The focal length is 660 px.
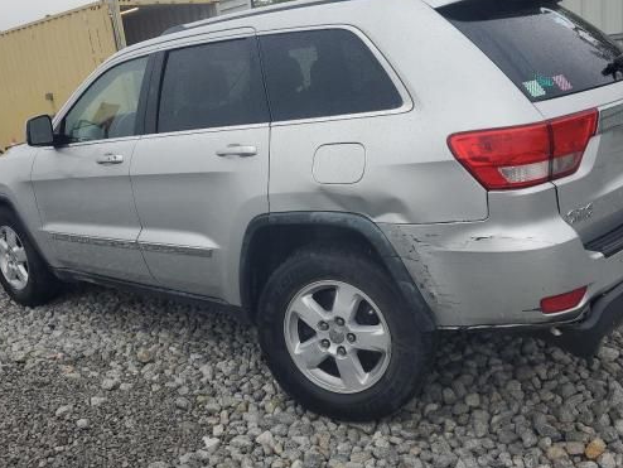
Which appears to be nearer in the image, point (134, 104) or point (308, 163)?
point (308, 163)

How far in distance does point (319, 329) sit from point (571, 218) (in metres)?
1.13

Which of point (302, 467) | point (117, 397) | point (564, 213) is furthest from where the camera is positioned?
point (117, 397)

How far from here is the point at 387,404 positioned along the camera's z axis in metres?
2.76

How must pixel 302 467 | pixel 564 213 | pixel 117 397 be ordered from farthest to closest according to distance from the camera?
pixel 117 397 → pixel 302 467 → pixel 564 213

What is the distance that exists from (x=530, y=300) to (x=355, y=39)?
4.08 ft

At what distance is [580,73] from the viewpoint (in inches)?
102

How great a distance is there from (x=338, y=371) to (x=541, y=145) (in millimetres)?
1293

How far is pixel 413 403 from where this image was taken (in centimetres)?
306

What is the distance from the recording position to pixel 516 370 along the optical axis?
3.22m

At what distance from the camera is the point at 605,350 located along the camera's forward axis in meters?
3.26

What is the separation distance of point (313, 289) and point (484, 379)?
3.28 feet

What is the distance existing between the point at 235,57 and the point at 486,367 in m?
1.95

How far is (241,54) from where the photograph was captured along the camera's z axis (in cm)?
314

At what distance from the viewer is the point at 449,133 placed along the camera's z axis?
234 cm

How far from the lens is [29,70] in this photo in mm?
12005

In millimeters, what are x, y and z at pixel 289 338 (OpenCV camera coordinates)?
(-99, 467, 2961)

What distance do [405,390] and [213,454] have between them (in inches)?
34.8

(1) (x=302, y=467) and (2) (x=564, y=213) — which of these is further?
(1) (x=302, y=467)

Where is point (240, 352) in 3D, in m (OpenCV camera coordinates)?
(-0.41, 0.68, 3.79)

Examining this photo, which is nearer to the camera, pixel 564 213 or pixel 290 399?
pixel 564 213

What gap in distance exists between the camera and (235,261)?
121 inches

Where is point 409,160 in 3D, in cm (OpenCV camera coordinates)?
(36, -27, 241)
